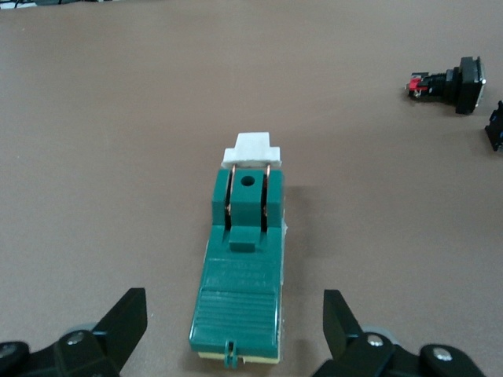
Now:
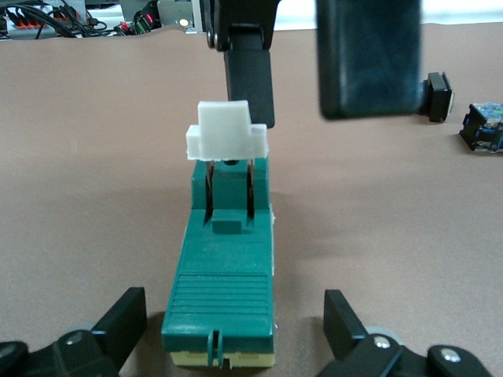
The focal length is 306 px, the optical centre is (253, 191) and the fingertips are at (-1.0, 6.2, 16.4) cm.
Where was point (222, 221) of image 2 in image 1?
[238, 242]
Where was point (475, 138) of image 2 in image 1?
[499, 139]
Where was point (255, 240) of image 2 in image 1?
[266, 259]
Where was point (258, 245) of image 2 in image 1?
[268, 264]
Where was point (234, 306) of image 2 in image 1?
[246, 321]
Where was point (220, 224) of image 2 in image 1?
[236, 245]
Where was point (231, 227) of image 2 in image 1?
[246, 247]
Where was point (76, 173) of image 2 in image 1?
[110, 170]
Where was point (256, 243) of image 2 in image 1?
[267, 262]
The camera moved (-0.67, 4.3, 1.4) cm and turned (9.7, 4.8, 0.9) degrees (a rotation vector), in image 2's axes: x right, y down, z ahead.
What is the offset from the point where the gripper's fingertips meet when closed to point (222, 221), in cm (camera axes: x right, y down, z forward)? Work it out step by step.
In image 1: (238, 242)
Lens distortion: small
With the camera's turn undone = (238, 242) rotated by (-9.7, -4.8, -0.9) degrees = (212, 298)
Disparity in y = 298 - 221 = 77 px
Pixels from centre = 298 - 191 = 107 px
Depth = (focal length · move down - pixels from centre · move ahead) / disparity = (306 · 4.3 - 107 · 1.4) / 77 = (1315.8 - 149.8) / 77 = 1166 / 77 = 15.1 cm
Right of the camera = (x - centre x) · depth / focal length = (222 - 253) · 15.1 / 306 = -1.5 cm
Down from the camera = (y - centre y) · depth / focal length = (221 - 191) · 15.1 / 306 = 1.5 cm
Offset = (right, down, depth) - fingertips = (-1.5, 1.5, 15.1) - (-1.0, 6.2, 16.4) = (-0.5, -4.7, -1.3) cm
Would the fingertips close on that exact spot? no
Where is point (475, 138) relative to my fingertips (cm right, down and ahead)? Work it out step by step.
In image 1: (499, 139)
Lens distortion: small
With the camera's turn undone = (499, 139) rotated by (-9.7, -4.8, -0.9) degrees = (456, 189)
Disparity in y = 189 - 138 = 51 px
Pixels from centre = 189 - 191 = -2 px
Depth = (focal length · move down - pixels from centre · move ahead) / disparity = (306 · 4.3 - (-2) · 1.4) / 51 = (1315.8 - (-2.8)) / 51 = 1318.6 / 51 = 25.9 cm
Right of the camera ≈ 19.0 cm
Down from the camera ≈ -4.6 cm
Offset = (right, down, depth) - fingertips = (19.0, -4.6, 25.9) - (-1.0, 6.2, 16.4) = (20.0, -10.8, 9.5) cm
Would the fingertips close on that exact spot? no
